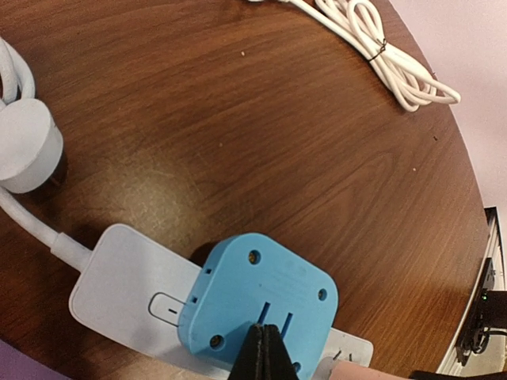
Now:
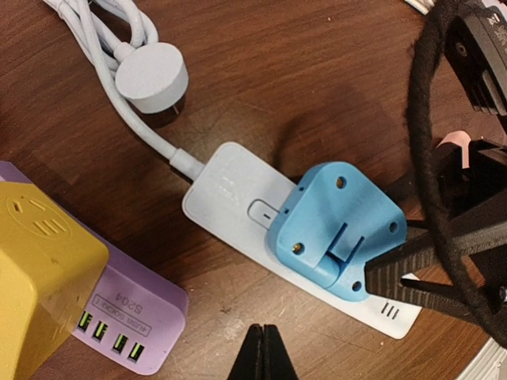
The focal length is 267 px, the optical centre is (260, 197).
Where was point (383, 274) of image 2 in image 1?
moved
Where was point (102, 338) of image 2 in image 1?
out of view
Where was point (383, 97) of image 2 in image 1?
[304, 142]
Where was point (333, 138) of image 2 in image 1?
[246, 199]
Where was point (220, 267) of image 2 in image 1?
[131, 363]
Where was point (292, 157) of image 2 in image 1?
[198, 229]
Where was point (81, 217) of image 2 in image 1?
out of view
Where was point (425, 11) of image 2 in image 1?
[351, 40]
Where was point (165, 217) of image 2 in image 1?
[60, 312]
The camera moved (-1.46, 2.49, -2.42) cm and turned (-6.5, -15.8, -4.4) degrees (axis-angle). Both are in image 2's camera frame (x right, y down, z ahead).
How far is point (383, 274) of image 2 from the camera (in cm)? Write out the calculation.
Same point in image 1: it moved, so can't triangulate
Depth by eye ≈ 9.8 cm
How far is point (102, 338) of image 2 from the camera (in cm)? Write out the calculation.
Same point in image 1: out of view, so can't triangulate
Depth by eye ≈ 10.8 cm
